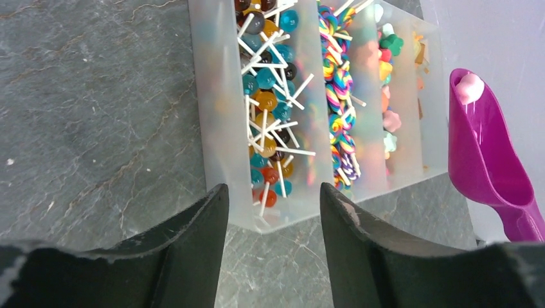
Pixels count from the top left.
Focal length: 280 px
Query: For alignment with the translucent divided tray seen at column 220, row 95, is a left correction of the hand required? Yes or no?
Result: Yes.
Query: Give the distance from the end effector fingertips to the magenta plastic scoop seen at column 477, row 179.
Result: 17.3 cm away.
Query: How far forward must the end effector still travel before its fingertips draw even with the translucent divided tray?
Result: About 5.2 cm along the axis.
